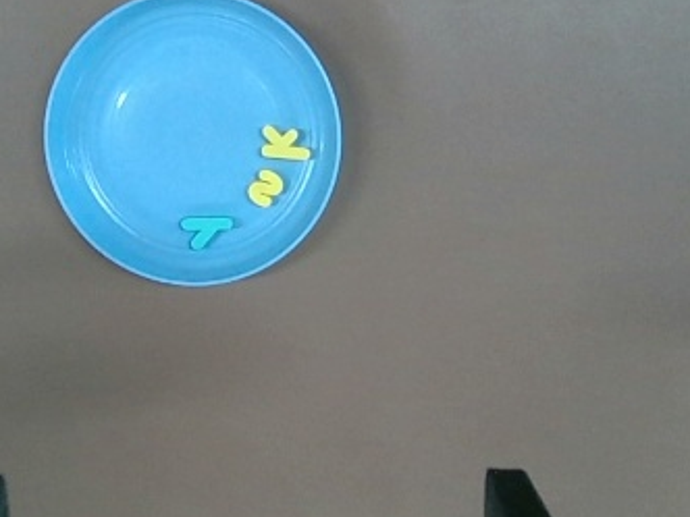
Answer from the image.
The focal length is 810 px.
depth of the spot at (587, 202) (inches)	22.6
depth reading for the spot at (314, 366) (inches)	23.2
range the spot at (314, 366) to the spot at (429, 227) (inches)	5.1
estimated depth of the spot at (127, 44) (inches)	20.6
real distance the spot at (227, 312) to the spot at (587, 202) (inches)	10.5
